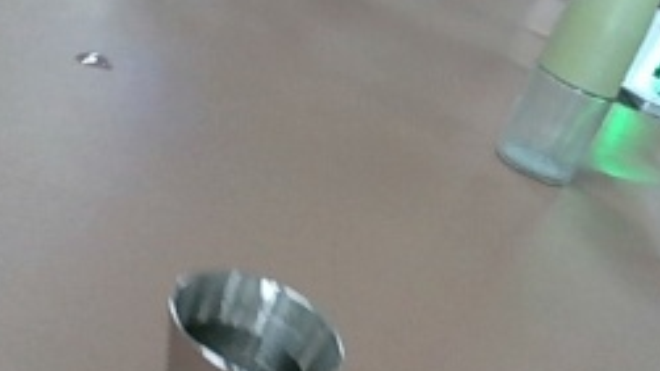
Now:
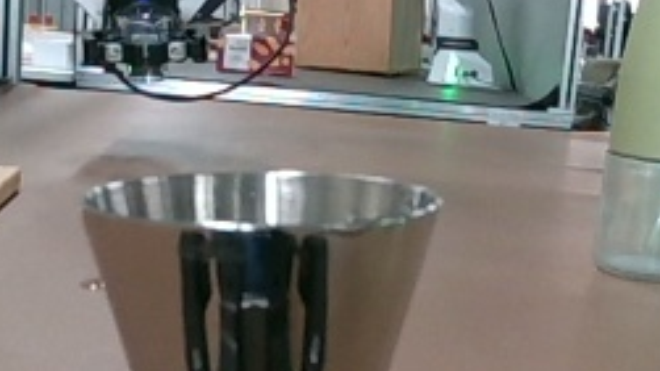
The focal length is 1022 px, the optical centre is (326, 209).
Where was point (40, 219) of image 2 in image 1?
out of view
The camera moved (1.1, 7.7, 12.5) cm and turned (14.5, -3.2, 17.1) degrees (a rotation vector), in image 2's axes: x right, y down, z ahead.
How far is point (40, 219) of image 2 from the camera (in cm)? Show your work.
Match in image 1: out of view, so can't triangulate
Estimated depth ≈ 72.8 cm
